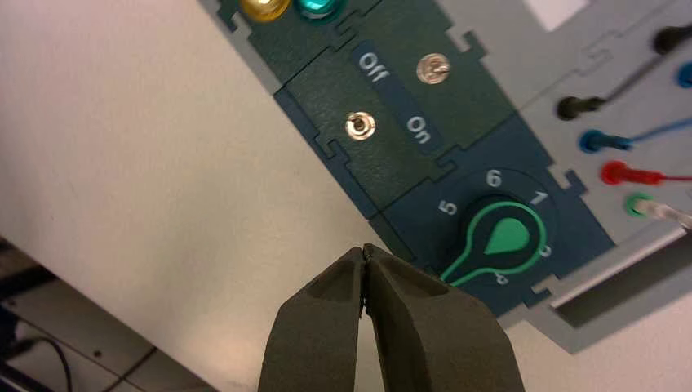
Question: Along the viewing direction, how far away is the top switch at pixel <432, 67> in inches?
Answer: 7.9 inches

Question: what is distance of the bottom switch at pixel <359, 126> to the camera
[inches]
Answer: 8.3 inches

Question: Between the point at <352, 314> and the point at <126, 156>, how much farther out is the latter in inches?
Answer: 10.0 inches

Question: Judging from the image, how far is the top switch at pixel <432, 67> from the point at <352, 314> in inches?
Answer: 6.5 inches

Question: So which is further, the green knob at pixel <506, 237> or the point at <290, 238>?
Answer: the point at <290, 238>

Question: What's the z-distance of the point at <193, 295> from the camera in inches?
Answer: 13.7 inches

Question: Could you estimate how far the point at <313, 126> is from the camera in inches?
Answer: 8.5 inches

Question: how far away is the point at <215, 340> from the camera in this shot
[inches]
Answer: 14.0 inches

